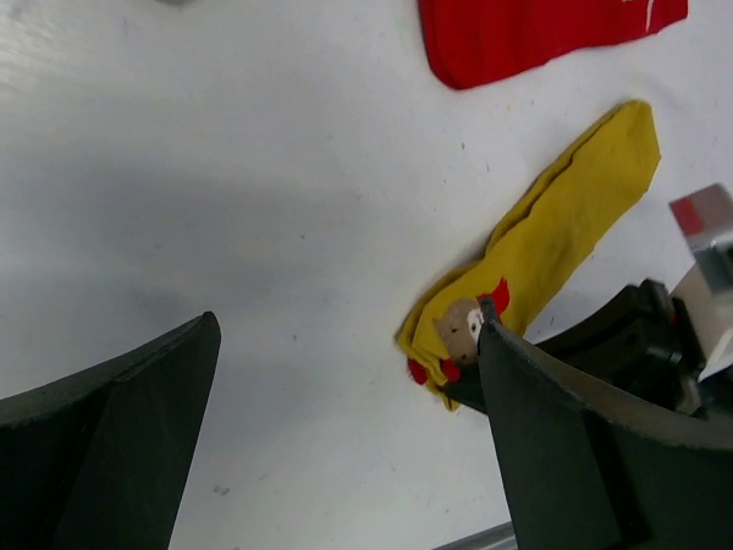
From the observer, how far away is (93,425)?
83mm

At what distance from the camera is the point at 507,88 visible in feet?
0.927

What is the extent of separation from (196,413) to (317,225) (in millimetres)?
121

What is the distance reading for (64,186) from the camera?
0.169m

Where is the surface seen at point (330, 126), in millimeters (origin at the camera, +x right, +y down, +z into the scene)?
(-17, -69, 223)

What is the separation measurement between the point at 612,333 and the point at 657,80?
24.7 cm

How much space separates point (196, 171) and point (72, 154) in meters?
0.043

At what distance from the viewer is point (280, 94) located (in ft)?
0.674

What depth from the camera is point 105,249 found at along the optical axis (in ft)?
0.597

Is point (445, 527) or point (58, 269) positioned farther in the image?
point (445, 527)

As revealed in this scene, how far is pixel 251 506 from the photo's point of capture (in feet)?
0.821

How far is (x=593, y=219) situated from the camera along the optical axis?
347 millimetres

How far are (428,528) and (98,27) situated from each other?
0.353 m

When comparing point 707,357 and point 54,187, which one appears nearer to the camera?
point 54,187

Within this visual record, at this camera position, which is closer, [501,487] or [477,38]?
[477,38]

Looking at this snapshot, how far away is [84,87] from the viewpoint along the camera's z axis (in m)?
0.165

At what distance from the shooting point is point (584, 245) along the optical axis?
0.348m

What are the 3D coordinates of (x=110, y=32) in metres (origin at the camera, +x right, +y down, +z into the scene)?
(-0.090, -0.085, 0.166)

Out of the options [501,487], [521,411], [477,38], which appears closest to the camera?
[521,411]

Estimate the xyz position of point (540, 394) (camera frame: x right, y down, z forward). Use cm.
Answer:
(3.6, 2.5, 9.8)

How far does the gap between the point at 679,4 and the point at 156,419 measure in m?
0.420

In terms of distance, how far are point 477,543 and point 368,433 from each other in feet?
0.592

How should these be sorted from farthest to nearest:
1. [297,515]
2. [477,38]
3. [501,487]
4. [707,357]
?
[501,487], [297,515], [477,38], [707,357]
